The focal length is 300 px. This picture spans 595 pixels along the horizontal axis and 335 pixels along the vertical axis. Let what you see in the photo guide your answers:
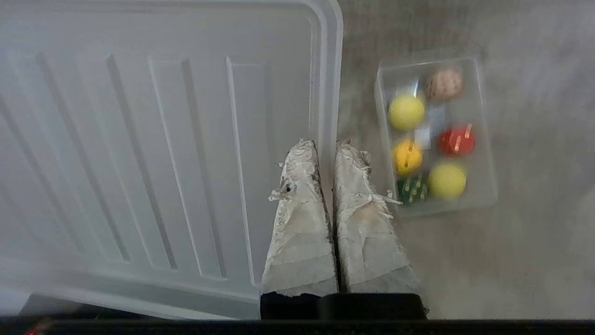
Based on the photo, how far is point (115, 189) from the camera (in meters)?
0.240

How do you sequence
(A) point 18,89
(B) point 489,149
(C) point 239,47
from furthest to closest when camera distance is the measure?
(B) point 489,149 > (A) point 18,89 > (C) point 239,47

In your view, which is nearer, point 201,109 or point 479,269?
point 201,109

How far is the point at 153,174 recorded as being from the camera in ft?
0.749

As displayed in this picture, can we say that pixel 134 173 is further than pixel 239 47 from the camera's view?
Yes

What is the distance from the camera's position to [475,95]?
527 mm

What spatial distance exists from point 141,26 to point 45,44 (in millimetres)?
68

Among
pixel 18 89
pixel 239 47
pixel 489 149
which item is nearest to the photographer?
pixel 239 47

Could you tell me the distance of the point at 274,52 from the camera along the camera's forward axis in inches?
6.62

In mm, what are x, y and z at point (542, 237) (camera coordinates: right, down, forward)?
(487, 135, 594)

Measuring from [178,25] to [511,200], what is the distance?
0.668 m

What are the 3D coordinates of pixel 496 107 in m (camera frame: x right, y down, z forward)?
(0.397, -0.126, 0.595)

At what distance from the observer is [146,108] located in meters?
0.201

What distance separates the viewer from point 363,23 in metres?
0.605

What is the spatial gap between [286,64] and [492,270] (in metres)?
0.634

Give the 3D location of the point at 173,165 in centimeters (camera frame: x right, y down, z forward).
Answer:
(-9.3, -0.3, 22.2)

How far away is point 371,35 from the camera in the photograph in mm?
604

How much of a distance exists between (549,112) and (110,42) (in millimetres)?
746

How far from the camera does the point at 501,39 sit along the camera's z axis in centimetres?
59.8

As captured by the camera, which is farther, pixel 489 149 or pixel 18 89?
pixel 489 149

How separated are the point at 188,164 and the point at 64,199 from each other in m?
0.124

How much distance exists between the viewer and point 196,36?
0.172m

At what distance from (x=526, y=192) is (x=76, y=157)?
72.8 centimetres
